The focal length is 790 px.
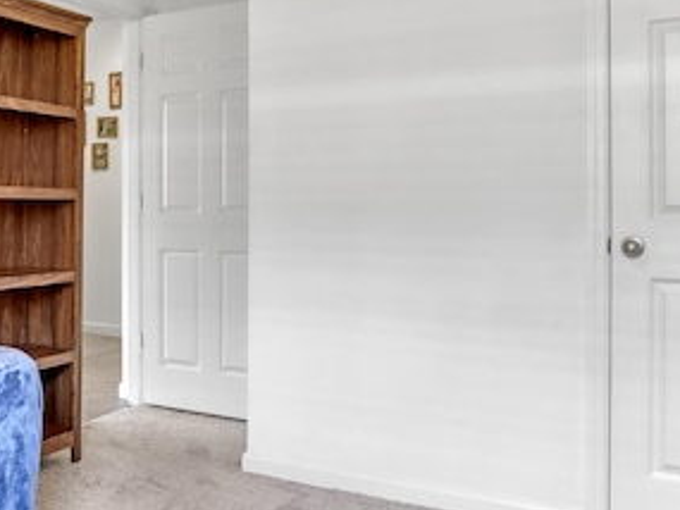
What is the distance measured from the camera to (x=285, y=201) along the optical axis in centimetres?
305

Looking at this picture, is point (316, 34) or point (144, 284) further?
point (144, 284)

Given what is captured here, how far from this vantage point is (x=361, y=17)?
2871 millimetres

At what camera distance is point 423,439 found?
2.89 metres

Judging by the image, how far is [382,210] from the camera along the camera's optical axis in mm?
2894

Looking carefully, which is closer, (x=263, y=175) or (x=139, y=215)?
(x=263, y=175)

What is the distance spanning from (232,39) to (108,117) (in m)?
2.42

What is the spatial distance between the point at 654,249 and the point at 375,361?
3.23 ft

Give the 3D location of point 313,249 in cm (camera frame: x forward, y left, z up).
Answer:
(301, 11, 3)

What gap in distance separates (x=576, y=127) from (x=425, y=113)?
1.60 feet

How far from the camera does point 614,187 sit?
2.64m

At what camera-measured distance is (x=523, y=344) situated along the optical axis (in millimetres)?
2744

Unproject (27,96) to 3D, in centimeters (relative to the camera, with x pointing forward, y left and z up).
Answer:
(305, 129, 65)

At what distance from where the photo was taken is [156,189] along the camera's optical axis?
12.9ft

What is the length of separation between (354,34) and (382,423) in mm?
1414

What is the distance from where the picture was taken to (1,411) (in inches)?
78.2

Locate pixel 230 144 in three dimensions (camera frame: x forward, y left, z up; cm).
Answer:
(377, 54, 54)

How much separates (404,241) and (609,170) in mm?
698

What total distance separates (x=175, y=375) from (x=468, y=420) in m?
1.71

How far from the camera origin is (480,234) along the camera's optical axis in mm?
2767
